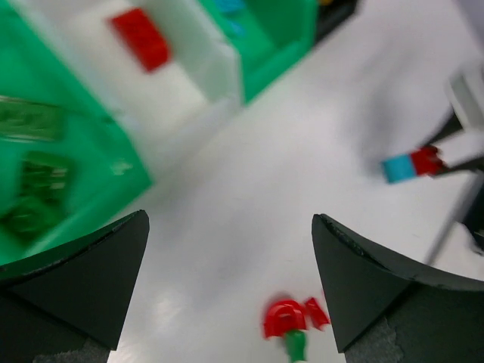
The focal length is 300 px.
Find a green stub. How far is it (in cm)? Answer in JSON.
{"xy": [27, 120], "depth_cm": 24.7}
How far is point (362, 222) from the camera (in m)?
0.403
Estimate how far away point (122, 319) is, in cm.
12.1
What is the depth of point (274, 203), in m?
0.349
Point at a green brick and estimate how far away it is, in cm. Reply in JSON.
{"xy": [31, 218], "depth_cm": 22.4}
